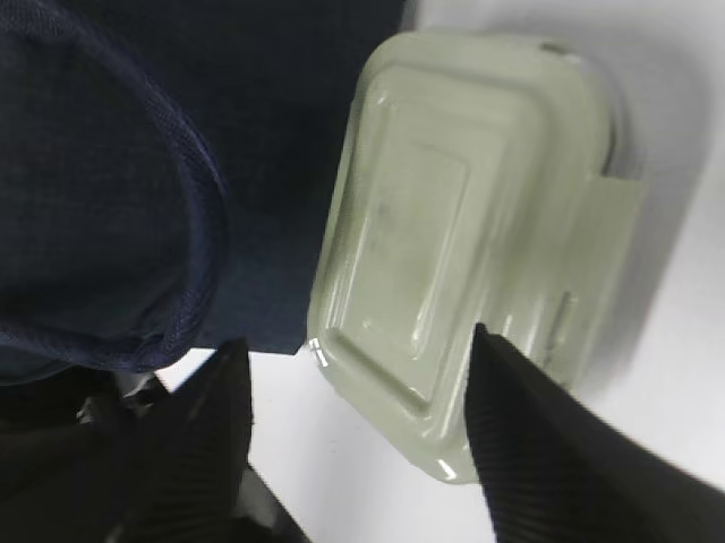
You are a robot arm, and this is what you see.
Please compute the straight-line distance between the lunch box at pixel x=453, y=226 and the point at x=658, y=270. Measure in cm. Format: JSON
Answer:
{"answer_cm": 7.1}
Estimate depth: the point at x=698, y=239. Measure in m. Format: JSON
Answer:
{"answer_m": 0.174}
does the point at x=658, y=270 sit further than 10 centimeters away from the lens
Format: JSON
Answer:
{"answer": true}
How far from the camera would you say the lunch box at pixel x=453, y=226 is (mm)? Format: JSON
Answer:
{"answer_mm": 172}
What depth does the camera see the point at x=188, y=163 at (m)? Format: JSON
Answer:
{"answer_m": 0.172}
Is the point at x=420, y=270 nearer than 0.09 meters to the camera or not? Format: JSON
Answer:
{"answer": false}
